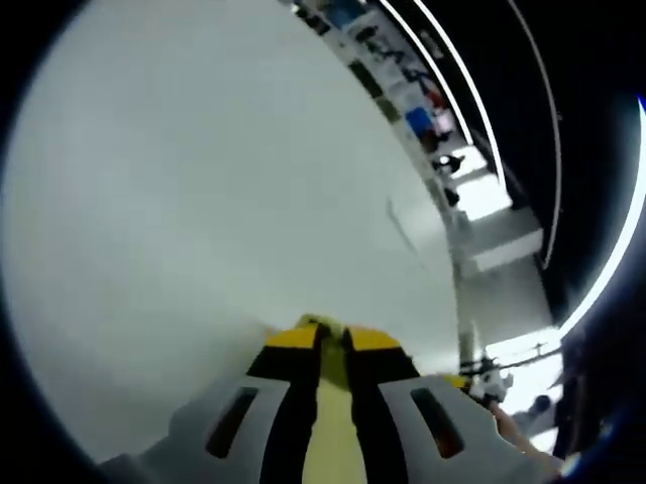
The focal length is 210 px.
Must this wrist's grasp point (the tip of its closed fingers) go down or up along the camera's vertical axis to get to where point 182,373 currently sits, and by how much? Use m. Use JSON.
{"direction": "down", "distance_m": 0.026}

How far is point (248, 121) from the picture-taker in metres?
0.180

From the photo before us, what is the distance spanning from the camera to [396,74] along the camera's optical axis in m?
1.591

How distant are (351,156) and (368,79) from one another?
2887 mm

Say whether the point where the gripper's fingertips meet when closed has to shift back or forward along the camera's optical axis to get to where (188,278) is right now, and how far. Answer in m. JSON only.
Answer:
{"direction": "back", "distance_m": 0.020}

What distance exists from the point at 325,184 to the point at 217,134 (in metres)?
0.141

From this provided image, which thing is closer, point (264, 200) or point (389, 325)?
point (264, 200)

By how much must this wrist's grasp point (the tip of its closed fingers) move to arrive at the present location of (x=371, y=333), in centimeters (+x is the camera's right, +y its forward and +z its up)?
(2.4, -2.3, 0.0)

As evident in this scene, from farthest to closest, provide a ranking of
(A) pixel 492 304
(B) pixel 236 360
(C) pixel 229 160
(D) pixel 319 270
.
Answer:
(A) pixel 492 304, (D) pixel 319 270, (C) pixel 229 160, (B) pixel 236 360

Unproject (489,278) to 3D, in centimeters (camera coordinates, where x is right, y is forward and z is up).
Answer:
(386.5, 413.7, -105.1)

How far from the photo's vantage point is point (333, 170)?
0.282 meters

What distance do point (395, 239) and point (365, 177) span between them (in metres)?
0.126

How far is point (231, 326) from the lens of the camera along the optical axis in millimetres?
117

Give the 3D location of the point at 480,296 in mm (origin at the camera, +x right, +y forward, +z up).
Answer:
(3564, 4047, -1454)

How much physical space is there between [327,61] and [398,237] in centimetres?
55.0

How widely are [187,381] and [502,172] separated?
22.373ft

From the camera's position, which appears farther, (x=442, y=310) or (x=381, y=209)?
(x=442, y=310)

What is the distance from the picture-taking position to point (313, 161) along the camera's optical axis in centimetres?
24.9

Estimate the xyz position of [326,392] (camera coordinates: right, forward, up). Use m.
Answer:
(-0.004, 0.146, -0.133)

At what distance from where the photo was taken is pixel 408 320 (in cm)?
33.6

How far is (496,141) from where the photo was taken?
4.032 metres

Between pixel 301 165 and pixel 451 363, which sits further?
pixel 451 363

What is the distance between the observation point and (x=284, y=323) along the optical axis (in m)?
0.149

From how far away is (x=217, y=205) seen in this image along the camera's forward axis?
5.32 inches

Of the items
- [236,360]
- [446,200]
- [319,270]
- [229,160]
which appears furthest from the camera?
[446,200]

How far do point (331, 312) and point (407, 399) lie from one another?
14.5 centimetres

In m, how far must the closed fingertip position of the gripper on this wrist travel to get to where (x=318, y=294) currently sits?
0.064
